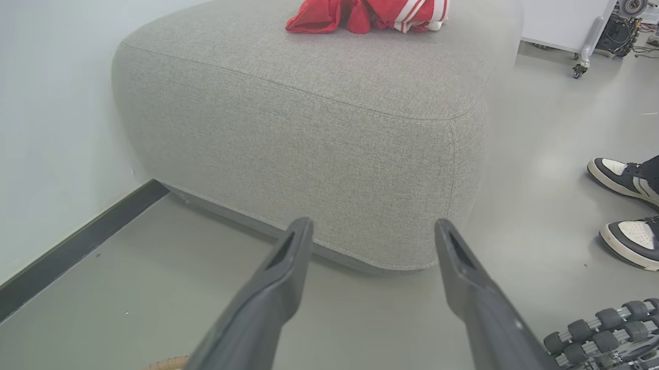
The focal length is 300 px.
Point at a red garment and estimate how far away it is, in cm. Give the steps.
Location: (403, 4)
Edges: (301, 5), (449, 5)
Size in the image = 449 - 301 = 148 px
Physical size ≈ 18.9 cm
Distance from the camera = focal length * physical size / size in the image = 300 * 18.9 / 148 = 38.3 cm
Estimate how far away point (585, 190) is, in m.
0.795
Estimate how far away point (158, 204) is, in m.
0.639
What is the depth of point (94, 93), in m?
0.467
